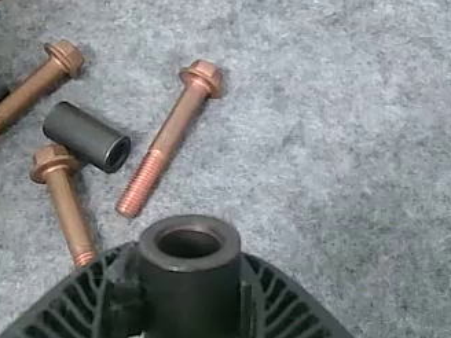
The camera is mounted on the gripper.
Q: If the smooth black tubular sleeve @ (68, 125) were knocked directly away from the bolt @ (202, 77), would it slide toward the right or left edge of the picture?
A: Left.
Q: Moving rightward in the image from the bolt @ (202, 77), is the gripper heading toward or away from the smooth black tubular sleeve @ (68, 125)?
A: Away from.
